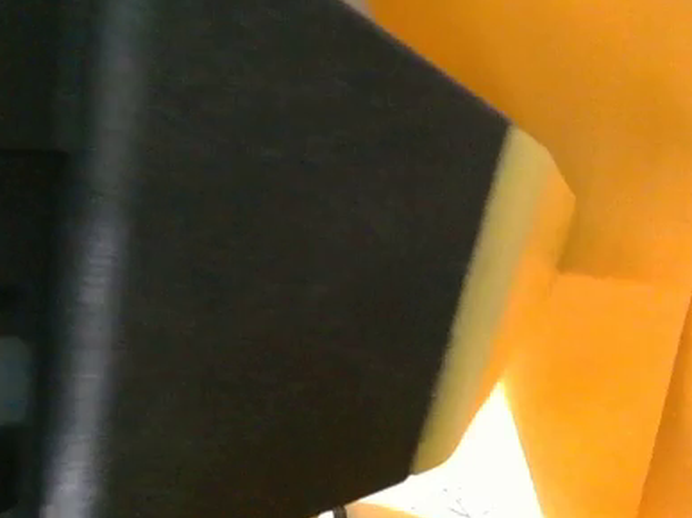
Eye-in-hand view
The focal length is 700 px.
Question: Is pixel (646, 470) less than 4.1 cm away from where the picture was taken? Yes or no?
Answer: No.

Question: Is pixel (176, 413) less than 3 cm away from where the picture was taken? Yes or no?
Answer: No.

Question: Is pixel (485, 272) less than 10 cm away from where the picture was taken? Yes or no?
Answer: Yes.

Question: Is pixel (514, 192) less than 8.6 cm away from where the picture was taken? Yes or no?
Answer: Yes.

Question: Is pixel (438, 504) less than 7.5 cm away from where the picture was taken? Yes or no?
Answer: No.

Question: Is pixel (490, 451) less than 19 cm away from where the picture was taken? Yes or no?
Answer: Yes.

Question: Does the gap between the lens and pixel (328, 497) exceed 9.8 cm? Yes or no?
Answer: No.

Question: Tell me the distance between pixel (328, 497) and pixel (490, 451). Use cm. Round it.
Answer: 6 cm.

